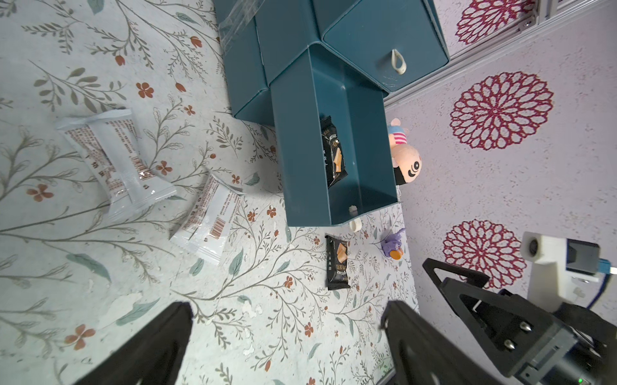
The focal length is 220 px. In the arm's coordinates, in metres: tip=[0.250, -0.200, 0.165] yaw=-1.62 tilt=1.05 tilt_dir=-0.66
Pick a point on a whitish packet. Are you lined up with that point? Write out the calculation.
Whitish packet: pixel (101, 135)
Spot straight below the gripper: (174, 289)
Offset right in the image ≈ -0.078 m
Offset up in the image ≈ 0.113 m
Image right, in the arm's axes = (cos(yaw), sin(yaw)) = (cos(-1.62), sin(-1.62)) = (-0.049, -0.999)
Image up, in the arm's axes = (-sin(yaw), cos(yaw)) = (0.999, -0.049)
Move = offset right · image right + offset up · image up = -0.078 · (-0.049, -0.999) + 0.113 · (0.999, -0.049) = (0.117, 0.072) m
Goal = tip + move = (0.250, -0.200) + (0.117, 0.072) = (0.367, -0.128) m
Length of the move = √(0.117² + 0.072²) = 0.137 m
Lined up (within 0.02 m)? 0.137 ≥ 0.02, so no
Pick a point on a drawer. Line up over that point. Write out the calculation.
Drawer: pixel (328, 82)
Spot straight below the gripper: (174, 289)
Offset right in the image ≈ 0.147 m
Offset up in the image ≈ 0.267 m
Image right, in the arm's axes = (cos(yaw), sin(yaw)) = (cos(-1.62), sin(-1.62)) = (-0.049, -0.999)
Image up, in the arm's axes = (-sin(yaw), cos(yaw)) = (0.999, -0.049)
Move = offset right · image right + offset up · image up = 0.147 · (-0.049, -0.999) + 0.267 · (0.999, -0.049) = (0.260, -0.160) m
Goal = tip + move = (0.250, -0.200) + (0.260, -0.160) = (0.510, -0.360) m
Length of the move = √(0.260² + (-0.160)²) = 0.305 m
Already lined up (within 0.02 m)? 0.305 ≥ 0.02, so no
